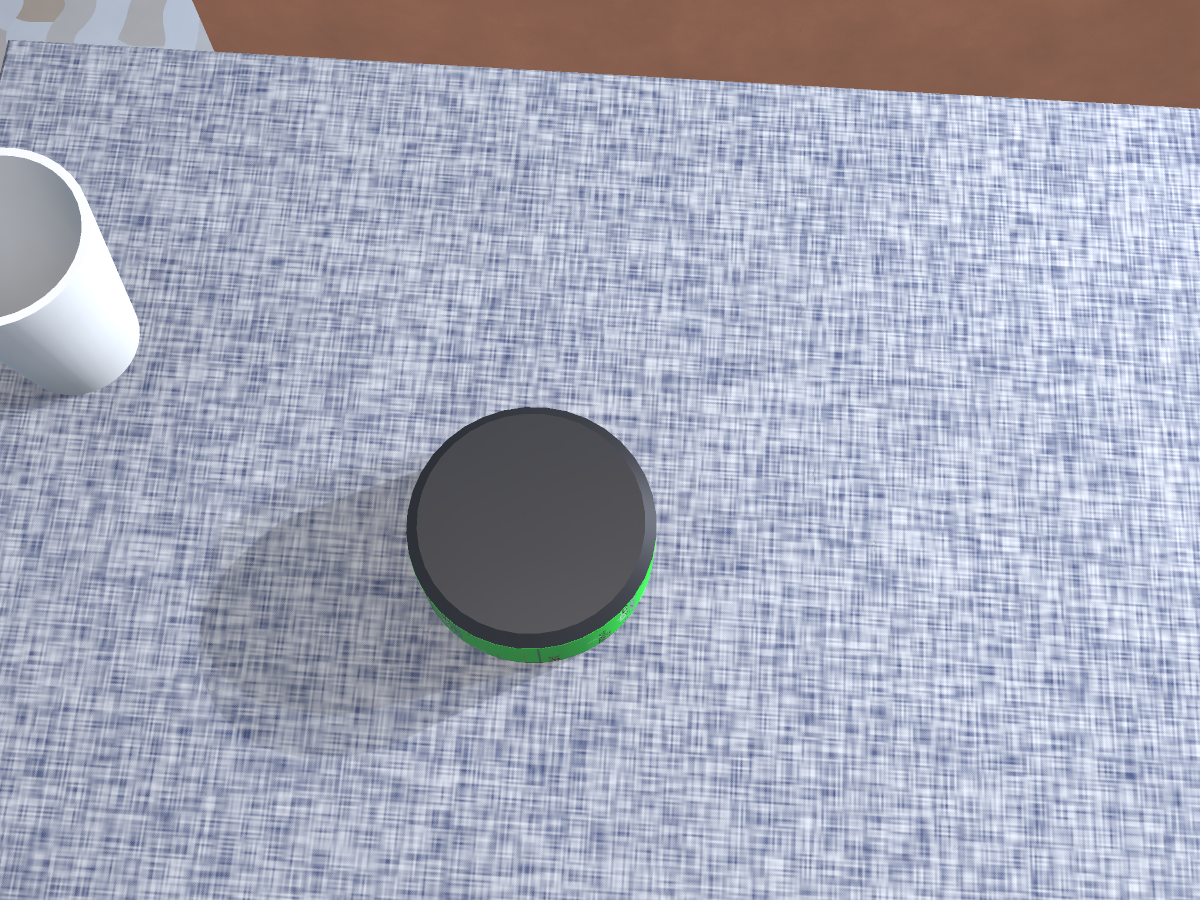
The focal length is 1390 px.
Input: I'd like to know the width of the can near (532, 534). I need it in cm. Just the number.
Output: 8.4
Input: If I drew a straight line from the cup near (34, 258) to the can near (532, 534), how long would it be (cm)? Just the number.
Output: 21.3
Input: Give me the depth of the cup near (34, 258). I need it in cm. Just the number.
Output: 51.0
